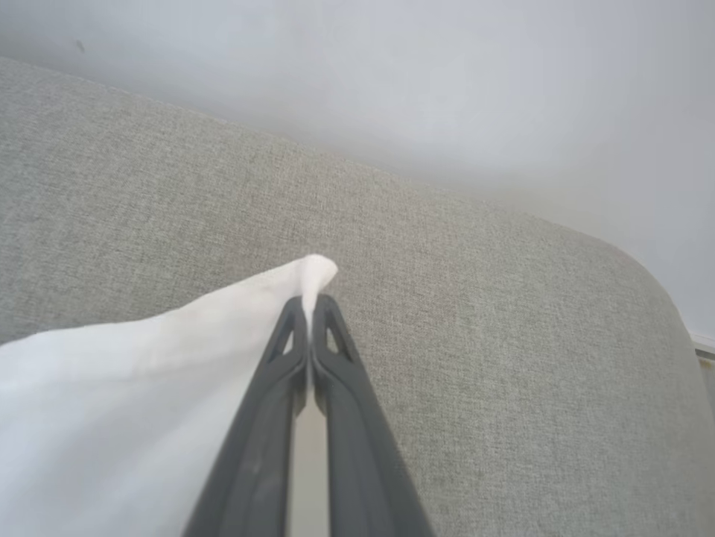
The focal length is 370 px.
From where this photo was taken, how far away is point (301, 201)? Approx. 196 millimetres
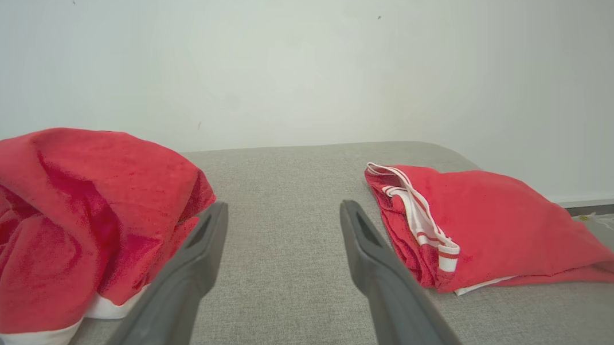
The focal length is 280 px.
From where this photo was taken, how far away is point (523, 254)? Approx. 226 millimetres
